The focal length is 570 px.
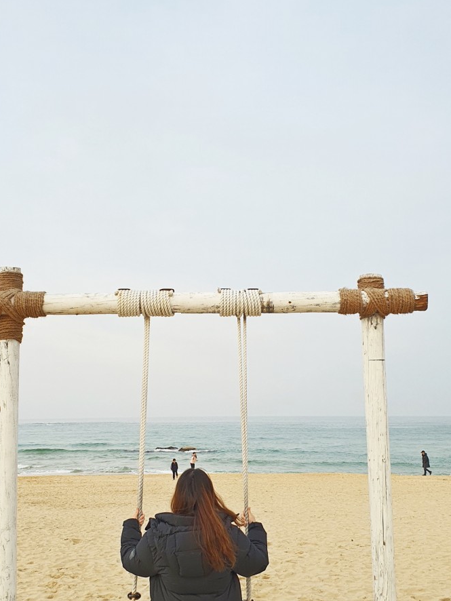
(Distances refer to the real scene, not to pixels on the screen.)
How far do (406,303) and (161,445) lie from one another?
49066mm

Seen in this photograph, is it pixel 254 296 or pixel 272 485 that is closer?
pixel 254 296

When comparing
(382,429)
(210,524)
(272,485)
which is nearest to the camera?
(210,524)

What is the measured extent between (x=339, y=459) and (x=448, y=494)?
21064mm

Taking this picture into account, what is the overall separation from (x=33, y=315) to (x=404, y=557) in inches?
249

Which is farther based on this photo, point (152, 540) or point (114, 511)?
point (114, 511)

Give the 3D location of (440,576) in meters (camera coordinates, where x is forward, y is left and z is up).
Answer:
(6.58, -2.48, -3.19)

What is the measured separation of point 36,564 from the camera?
7333 millimetres

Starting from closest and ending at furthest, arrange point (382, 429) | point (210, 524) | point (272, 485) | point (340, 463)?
point (210, 524) < point (382, 429) < point (272, 485) < point (340, 463)

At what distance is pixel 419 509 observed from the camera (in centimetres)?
1229

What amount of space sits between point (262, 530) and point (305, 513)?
31.7 feet

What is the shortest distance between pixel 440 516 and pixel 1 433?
10.2 m

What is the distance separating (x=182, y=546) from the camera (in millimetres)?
2671

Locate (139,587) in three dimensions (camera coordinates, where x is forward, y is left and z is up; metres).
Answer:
(7.02, 1.07, -3.57)

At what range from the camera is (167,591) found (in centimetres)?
277

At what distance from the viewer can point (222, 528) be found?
268 cm

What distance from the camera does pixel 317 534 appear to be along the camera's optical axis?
9.36 m

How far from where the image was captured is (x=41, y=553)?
7953mm

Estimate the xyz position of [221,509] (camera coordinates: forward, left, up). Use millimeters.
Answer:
(2784, 20, -1026)

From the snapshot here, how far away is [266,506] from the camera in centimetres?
1317

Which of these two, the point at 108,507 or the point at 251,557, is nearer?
the point at 251,557

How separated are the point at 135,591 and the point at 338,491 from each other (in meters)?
14.5

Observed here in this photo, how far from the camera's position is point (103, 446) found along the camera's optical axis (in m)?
41.8
